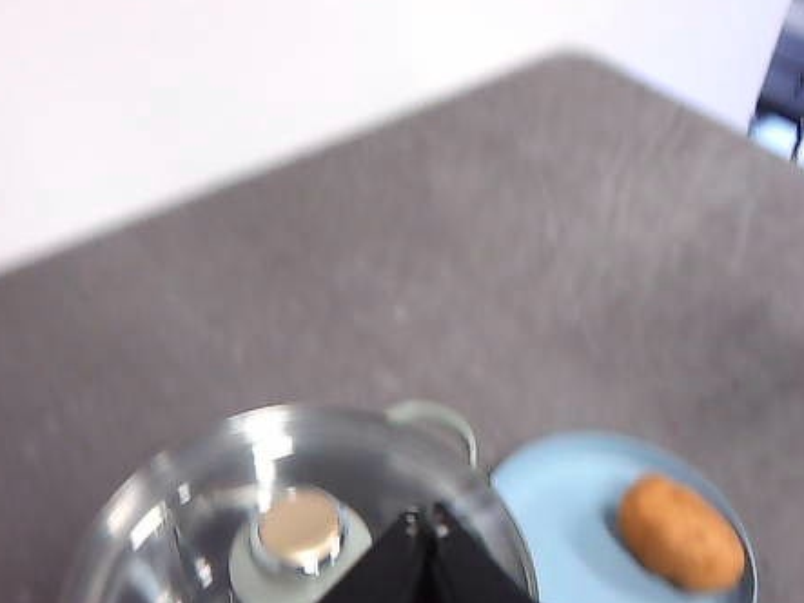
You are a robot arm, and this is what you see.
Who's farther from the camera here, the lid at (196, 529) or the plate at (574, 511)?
The plate sits farther back.
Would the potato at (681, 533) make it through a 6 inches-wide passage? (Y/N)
Y
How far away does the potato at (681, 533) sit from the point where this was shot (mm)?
It's 570 millimetres away.
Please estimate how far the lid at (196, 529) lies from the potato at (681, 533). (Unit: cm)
Around 32.3 centimetres.
